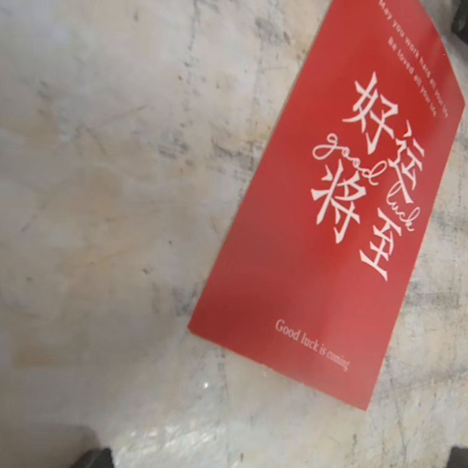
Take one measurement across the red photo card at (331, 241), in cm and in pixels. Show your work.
True size ~ 14.5 cm
Opposite edges: (275, 370), (429, 18)
Size in pixels = sqrt((429 - 275)**2 + (370 - 18)**2) = 384 px
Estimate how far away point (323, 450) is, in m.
0.150
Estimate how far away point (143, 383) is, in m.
0.104
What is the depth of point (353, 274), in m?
0.153
